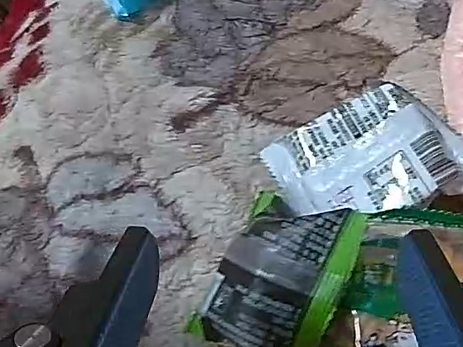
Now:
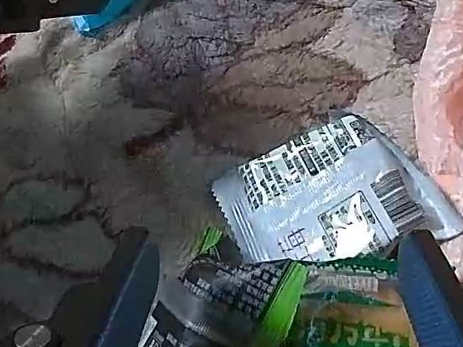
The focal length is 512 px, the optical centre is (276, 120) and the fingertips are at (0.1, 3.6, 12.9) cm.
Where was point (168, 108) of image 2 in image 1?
[211, 85]
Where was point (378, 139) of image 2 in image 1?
[414, 104]
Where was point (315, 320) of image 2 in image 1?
[370, 265]
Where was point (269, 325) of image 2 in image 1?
[332, 269]
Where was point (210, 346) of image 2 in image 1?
[279, 291]
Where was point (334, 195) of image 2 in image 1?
[377, 155]
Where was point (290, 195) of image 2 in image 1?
[337, 157]
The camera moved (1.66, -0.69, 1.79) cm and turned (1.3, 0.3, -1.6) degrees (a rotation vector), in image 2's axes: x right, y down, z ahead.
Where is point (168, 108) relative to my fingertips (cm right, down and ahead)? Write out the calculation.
Match in image 1: (211, 85)
Lens distortion: small
Corrected for the turn = (211, 85) rotated by (-1.3, -0.3, 1.6) degrees = (209, 95)
Disparity in x = 209 - 168 = 41 px
Pixels from centre = 209 - 276 = -67 px
Depth = (focal length × move right - pixels from centre × move ahead) / disparity = (512 × 1.66 - (-67) × 1.79) / 41 = (849.92 - (-119.93)) / 41 = 969.85 / 41 = 23.7 cm
Right of the camera = (x - centre x) × depth / focal length = (168 - 276) × 23.7 / 512 = -5.0 cm
Down from the camera = (y - centre y) × depth / focal length = (108 - 120) × 23.7 / 512 = -0.6 cm
From the fingertips = (right, down, depth) - fingertips = (-5.0, -0.6, 23.7) - (0.1, 3.6, 12.9) = (-5.1, -4.2, 10.8) cm
Would closing now pinch that exact spot? no
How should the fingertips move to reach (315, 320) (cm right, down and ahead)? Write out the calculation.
Match in image 1: (370, 265)
Lens distortion: large, but it mostly cancels out here
Corrected for the turn = (370, 265) rotated by (-1.3, -0.3, 1.6) degrees = (364, 280)
Disparity in x = 364 - 315 = 49 px
Pixels from centre = 364 - 276 = 88 px
Depth = (focal length × move right - pixels from centre × move ahead) / disparity = (512 × 1.66 - 88 × 1.79) / 49 = (849.92 - 157.52) / 49 = 692.4 / 49 = 14.1 cm
Right of the camera ≈ 1.1 cm
Down from the camera ≈ 5.8 cm
From the fingertips = (right, down, depth) - fingertips = (1.1, 5.8, 14.1) - (0.1, 3.6, 12.9) = (1.0, 2.2, 1.2) cm
Would closing now pinch that exact spot? no
